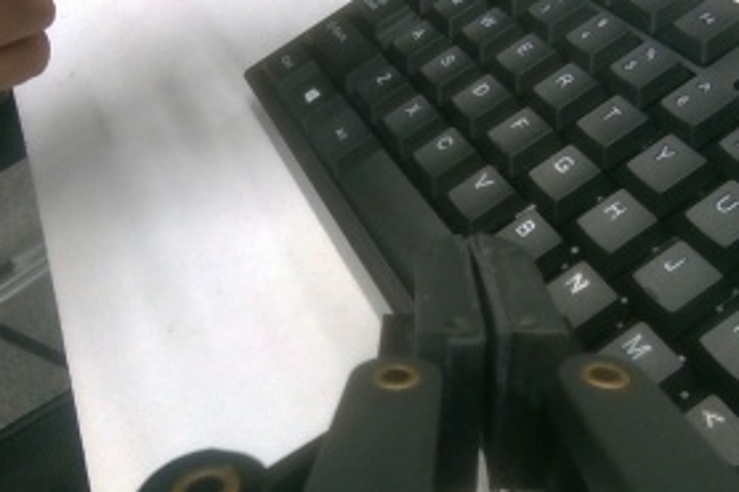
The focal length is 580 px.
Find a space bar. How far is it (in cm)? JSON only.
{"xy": [400, 219], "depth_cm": 15.4}
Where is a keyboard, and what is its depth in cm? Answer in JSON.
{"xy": [540, 99], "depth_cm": 16.0}
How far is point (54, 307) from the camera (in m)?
1.07
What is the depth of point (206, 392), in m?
0.16
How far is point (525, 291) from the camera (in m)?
0.08
